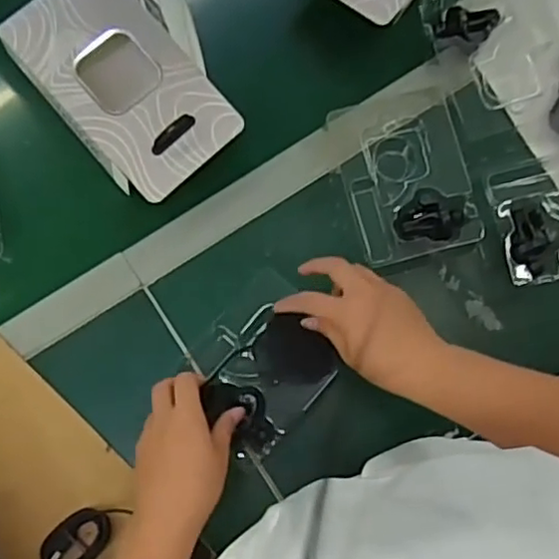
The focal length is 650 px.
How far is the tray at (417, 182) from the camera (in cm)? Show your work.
Edges: (388, 122), (430, 254)
Real size ≈ 13.5 cm
Size in pixels = √((430 − 388)² + (254 − 122)²) = 139 px
Depth = focal length × real size ÷ size in pixels = 650 × 13.5 ÷ 139 = 63.1 cm
